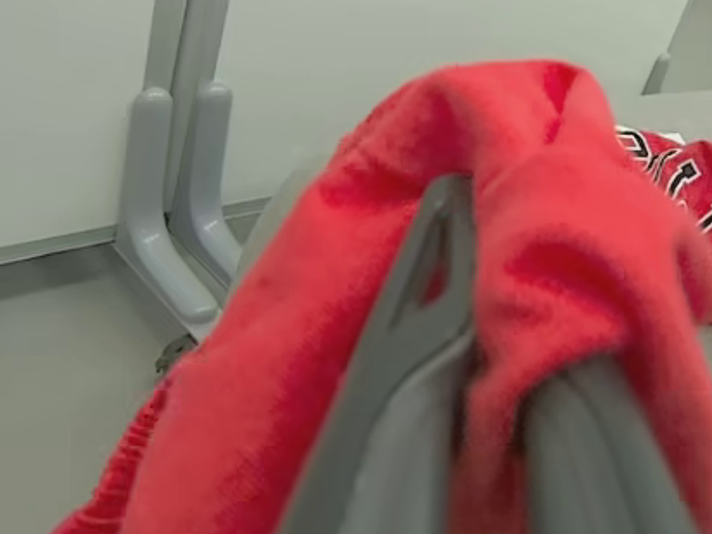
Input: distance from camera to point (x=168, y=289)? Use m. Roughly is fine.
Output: 0.87
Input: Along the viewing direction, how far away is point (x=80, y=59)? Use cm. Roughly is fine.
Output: 78
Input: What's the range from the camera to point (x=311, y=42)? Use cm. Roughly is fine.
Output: 93
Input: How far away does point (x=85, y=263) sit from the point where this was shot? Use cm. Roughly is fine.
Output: 97
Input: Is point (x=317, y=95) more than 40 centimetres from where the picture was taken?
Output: Yes
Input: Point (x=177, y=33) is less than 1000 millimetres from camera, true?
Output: Yes
